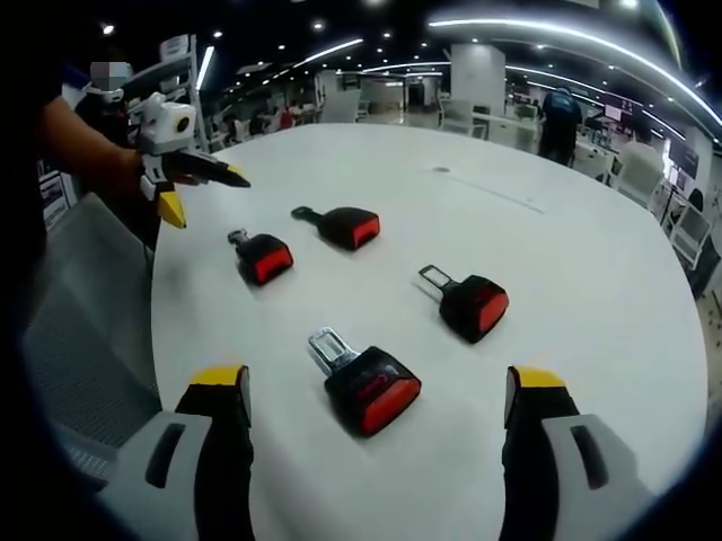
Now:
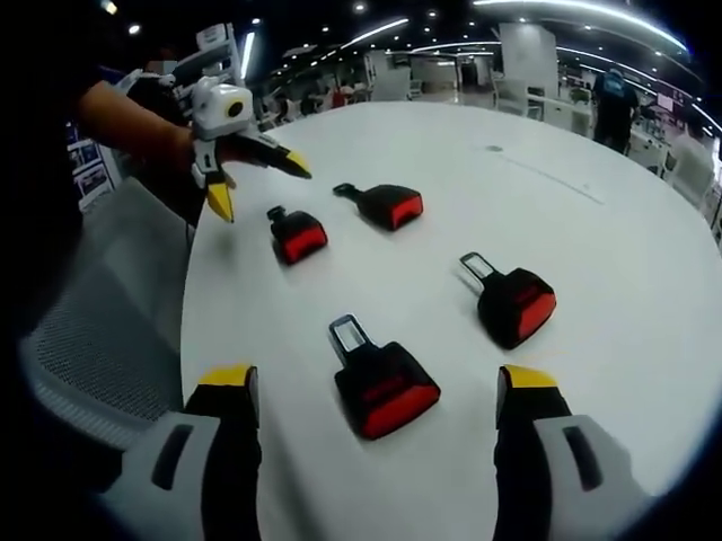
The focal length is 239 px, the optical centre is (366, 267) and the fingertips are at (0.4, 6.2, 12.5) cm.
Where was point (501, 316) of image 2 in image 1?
[462, 316]
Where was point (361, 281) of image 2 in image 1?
[330, 297]
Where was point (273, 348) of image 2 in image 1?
[255, 365]
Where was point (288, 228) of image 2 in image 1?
[255, 250]
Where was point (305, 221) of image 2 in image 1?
[270, 243]
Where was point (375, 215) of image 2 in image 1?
[335, 236]
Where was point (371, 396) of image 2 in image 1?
[364, 393]
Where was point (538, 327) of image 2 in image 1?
[495, 323]
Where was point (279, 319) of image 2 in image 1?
[256, 338]
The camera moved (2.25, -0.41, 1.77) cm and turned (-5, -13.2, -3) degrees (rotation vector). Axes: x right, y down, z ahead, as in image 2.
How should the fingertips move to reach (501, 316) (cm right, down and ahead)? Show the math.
In image 1: (462, 316)
Lens distortion: too large to triangulate
Estimated depth ≈ 14.0 cm
Right of the camera ≈ 9.0 cm
Down from the camera ≈ 3.3 cm
From the fingertips = (right, down, depth) - fingertips = (9.0, 3.3, 14.0) - (0.4, 6.2, 12.5) = (8.6, -2.9, 1.5) cm
Would closing now pinch that exact spot? no
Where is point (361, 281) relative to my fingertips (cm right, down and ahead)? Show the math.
In image 1: (330, 297)
Lens distortion: small
Corrected for the turn = (330, 297) rotated by (5, 13.2, 3) degrees = (384, 275)
Disparity in x = 384 - 361 = 23 px
Pixels from centre = 384 - 366 = 18 px
Depth = (focal length · move right - pixels from centre · move ahead) / disparity = (239 · 2.25 - 18 · 1.77) / 23 = (537.75 - 31.86) / 23 = 505.89 / 23 = 22.0 cm
Right of the camera = (x - centre x) · depth / focal length = (361 - 366) · 22.0 / 239 = -0.5 cm
Down from the camera = (y - centre y) · depth / focal length = (281 - 267) · 22.0 / 239 = 1.3 cm
From the fingertips = (right, down, depth) - fingertips = (-0.5, 1.3, 22.0) - (0.4, 6.2, 12.5) = (-0.9, -4.9, 9.5) cm
Would closing now pinch that exact spot? no
